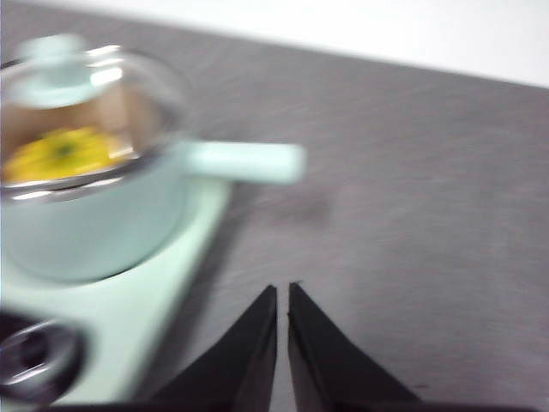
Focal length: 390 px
Judge whether point (162, 89) lies more than 20 inches away from the camera. Return JSON. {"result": false}
distance camera point (100, 76)
Give it in inches. Return JSON. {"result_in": 10.1}
What's the range from the camera to point (114, 178)? Give it in inches. Return JSON. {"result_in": 8.8}
What's the range from the camera to point (501, 352)? Give it in inches. Return JSON. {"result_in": 12.5}
Looking from the camera, how much further away is point (105, 237) than point (262, 311)? Give it in inches. Return JSON. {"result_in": 5.9}
Point (34, 196) — depth? Give it in inches. Return JSON. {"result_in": 8.4}
Give the 3D distance separating point (105, 237) and point (501, 352). Give it in inches. Return JSON. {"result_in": 12.5}
